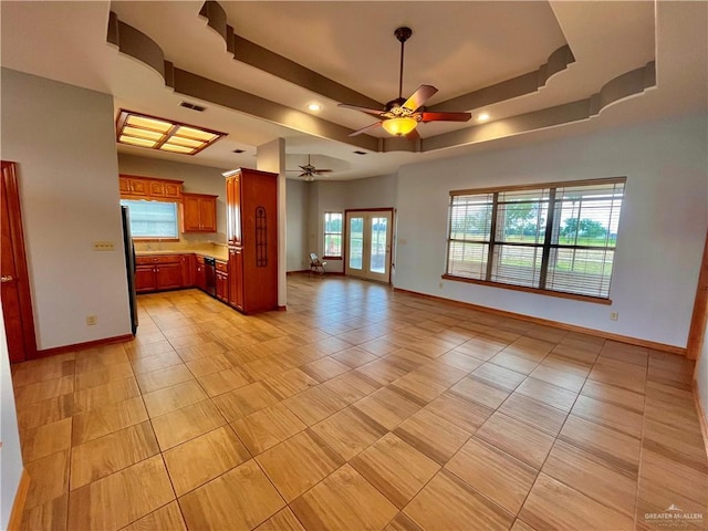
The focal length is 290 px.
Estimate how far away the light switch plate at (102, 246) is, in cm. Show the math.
Endpoints: (92, 246), (114, 246)
Physical span ≈ 26.4 cm
Apparent span = 114 - 92 = 22 px
Depth = focal length · physical span / apparent span = 290 · 26.4 / 22 = 348.0 cm
